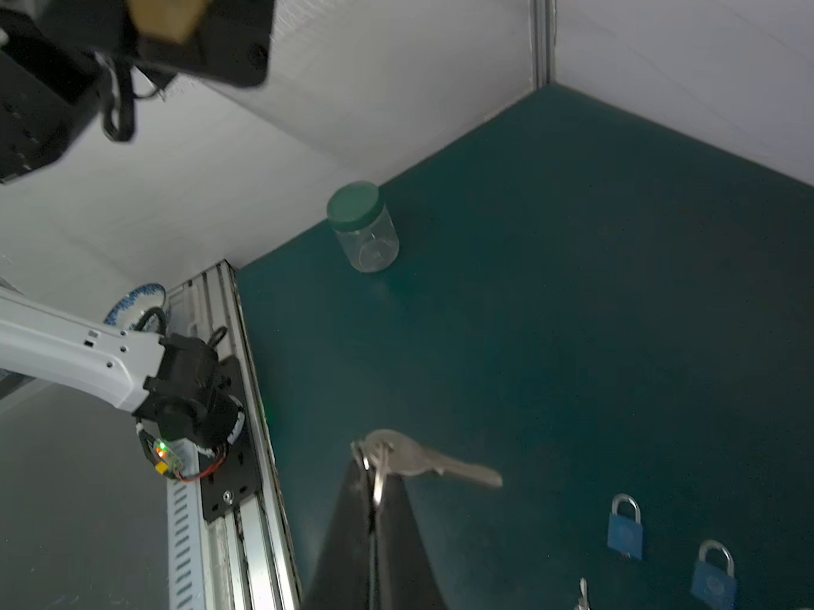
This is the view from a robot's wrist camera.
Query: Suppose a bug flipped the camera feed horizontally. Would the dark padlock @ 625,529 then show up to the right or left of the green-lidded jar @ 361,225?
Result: Left.
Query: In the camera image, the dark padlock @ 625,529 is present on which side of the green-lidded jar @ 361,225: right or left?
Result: Right.
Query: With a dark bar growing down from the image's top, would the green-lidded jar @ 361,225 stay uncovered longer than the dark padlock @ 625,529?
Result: No.
